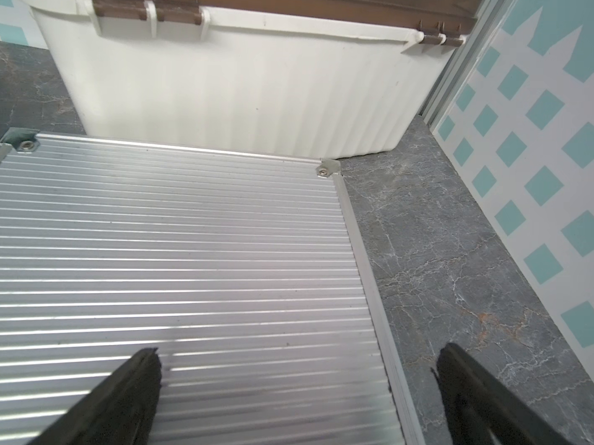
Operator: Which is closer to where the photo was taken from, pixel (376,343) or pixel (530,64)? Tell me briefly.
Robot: Pixel (376,343), it seems.
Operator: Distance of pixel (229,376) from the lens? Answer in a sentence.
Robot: The depth is 4.4in.
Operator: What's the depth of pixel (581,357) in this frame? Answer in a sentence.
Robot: It's roughly 10.6in from the lens.
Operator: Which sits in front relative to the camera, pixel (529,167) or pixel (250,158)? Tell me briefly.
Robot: Looks like pixel (250,158).
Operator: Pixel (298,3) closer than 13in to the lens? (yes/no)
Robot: yes
